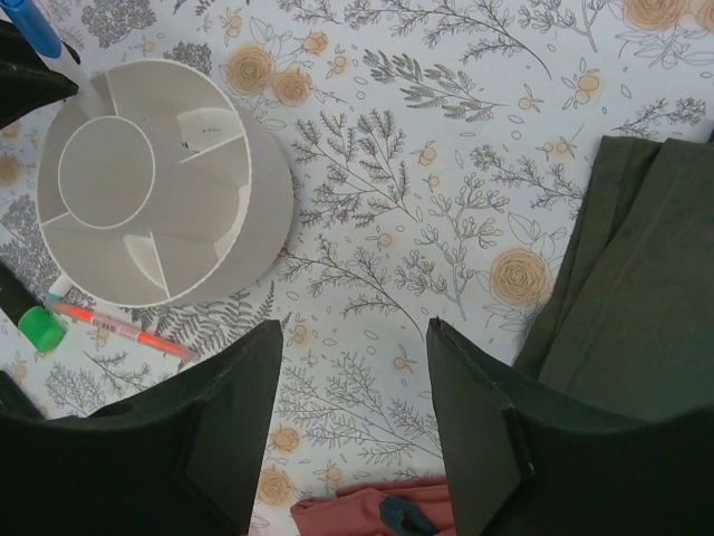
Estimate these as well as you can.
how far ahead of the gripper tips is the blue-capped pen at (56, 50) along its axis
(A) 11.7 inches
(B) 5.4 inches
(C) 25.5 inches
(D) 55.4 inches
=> B
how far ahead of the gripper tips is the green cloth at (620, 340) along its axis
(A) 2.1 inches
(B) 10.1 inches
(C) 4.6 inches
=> A
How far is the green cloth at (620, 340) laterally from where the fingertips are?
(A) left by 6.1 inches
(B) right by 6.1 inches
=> B
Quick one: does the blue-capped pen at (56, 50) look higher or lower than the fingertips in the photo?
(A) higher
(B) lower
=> A
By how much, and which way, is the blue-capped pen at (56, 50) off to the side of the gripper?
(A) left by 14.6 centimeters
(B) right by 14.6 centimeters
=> A
